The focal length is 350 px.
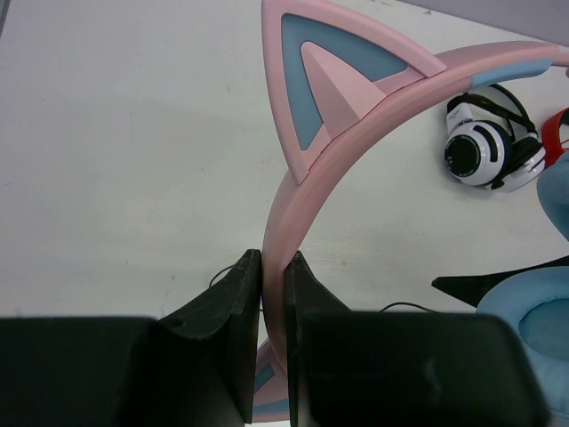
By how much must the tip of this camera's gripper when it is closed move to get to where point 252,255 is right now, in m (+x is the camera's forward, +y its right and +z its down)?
(-0.017, -0.007, -0.002)

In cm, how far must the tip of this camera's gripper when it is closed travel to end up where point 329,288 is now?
36.4

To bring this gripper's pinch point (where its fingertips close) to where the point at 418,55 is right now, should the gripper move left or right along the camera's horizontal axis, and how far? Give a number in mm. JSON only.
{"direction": "right", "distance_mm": 43}

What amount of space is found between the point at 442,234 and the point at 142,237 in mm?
451

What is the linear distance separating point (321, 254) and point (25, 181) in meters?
0.40

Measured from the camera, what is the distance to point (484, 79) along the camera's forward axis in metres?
0.10

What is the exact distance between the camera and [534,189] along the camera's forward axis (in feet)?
2.03

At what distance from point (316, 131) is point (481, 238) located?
0.56 m

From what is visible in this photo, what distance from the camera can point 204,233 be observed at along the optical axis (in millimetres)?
472

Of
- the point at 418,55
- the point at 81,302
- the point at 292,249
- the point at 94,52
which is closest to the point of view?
the point at 418,55

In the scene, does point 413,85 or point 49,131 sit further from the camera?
point 49,131

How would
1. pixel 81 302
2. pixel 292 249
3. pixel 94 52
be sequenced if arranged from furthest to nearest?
1. pixel 94 52
2. pixel 81 302
3. pixel 292 249

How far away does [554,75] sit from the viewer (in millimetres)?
684

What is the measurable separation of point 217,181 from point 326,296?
41.8 centimetres

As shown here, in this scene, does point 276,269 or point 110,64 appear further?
point 110,64

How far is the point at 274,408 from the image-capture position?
5.95 inches

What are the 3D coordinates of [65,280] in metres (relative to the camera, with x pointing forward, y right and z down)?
(0.422, -0.272, 0.077)

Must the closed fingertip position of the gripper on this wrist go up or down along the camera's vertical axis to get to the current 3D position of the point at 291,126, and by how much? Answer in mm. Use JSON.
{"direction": "up", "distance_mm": 45}

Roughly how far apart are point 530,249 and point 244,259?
0.64m

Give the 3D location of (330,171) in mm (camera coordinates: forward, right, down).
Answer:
(111, 14, -15)

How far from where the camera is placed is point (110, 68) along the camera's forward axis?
483 mm

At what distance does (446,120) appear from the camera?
0.58 meters

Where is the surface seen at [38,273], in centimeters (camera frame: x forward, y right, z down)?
(41.7, -30.2, 6.7)

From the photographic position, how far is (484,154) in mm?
502

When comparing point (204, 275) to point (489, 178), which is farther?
point (489, 178)

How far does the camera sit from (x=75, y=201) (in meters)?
0.44

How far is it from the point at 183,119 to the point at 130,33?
5.94 inches
